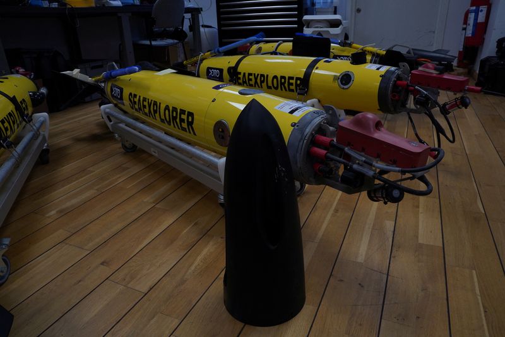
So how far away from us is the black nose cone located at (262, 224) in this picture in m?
Around 1.48 meters.

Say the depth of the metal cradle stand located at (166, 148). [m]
2.42 meters, roughly.

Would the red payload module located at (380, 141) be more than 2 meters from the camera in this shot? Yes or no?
no

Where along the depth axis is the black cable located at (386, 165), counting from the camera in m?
I'd estimate 1.55 meters.

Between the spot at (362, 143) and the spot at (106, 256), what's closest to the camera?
The closer one is the spot at (362, 143).

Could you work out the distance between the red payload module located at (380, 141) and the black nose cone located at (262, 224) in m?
The distance is about 0.51 meters.

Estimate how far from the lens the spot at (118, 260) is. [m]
1.90 meters or so.

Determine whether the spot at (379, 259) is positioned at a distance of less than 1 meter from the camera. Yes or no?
no

